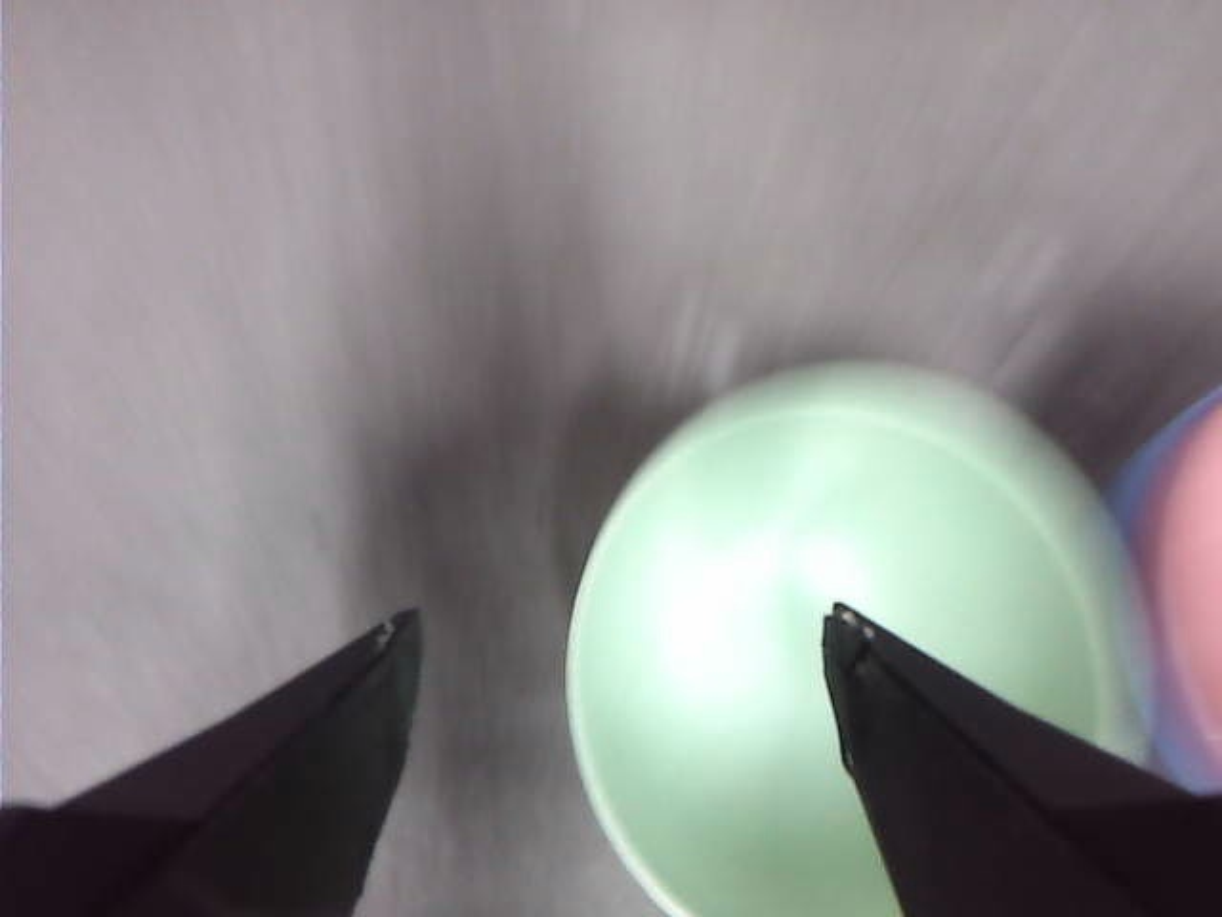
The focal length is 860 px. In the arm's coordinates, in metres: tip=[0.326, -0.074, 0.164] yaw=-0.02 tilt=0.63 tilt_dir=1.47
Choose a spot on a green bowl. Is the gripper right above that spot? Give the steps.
Green bowl: at (764, 640)
Going straight down, the gripper lands at: (602, 663)
Error right in the image ≈ 0.056 m
Error up in the image ≈ 0.010 m
Image right, in the arm's axes = (cos(yaw), sin(yaw)) = (cos(-0.02), sin(-0.02)) = (1.000, -0.020)
Image up, in the arm's axes = (-sin(yaw), cos(yaw)) = (0.020, 1.000)
Move = error right × image right + error up × image up = 0.056 × (1.000, -0.020) + 0.010 × (0.020, 1.000) = (0.056, 0.009) m
New position = tip + move = (0.326, -0.074) + (0.056, 0.009) = (0.382, -0.065) m
Length of the move = √(0.056² + 0.009²) = 0.057 m
Lined up (within 0.02 m)? 0.057 ≥ 0.02, so no
